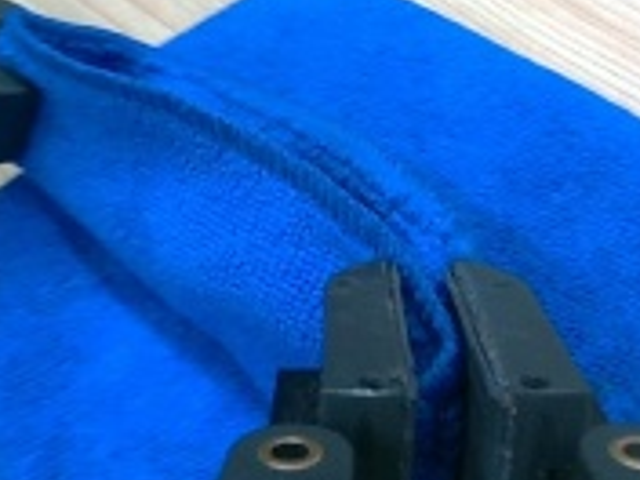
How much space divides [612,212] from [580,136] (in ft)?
0.087

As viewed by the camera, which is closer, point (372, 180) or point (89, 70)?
point (372, 180)

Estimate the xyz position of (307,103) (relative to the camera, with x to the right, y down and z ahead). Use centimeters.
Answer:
(-0.3, -3.2, 19.0)

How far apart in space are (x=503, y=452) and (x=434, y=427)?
18 millimetres

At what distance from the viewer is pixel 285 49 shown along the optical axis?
204mm

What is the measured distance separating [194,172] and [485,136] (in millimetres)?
65

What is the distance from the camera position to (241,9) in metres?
0.217

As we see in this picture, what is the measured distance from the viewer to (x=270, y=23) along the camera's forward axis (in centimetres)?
21.1

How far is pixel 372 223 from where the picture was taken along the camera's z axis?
0.110m

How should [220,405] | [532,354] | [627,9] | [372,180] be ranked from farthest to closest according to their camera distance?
[627,9] → [220,405] → [372,180] → [532,354]

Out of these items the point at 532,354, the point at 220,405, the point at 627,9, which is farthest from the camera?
the point at 627,9

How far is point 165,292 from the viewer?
139 millimetres

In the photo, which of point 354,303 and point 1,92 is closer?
point 354,303

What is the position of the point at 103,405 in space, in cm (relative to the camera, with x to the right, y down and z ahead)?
(-4.1, 3.2, 15.1)

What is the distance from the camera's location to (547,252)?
13.9 centimetres

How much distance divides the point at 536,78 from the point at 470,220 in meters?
0.044

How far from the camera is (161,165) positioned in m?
0.143

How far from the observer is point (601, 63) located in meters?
0.203

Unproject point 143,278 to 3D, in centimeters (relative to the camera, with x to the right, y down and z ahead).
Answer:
(-3.1, 0.7, 14.3)

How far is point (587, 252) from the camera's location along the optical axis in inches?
5.33

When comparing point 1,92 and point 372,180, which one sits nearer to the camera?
point 372,180

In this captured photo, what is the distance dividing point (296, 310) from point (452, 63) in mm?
94

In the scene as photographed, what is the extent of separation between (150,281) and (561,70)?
12.3cm
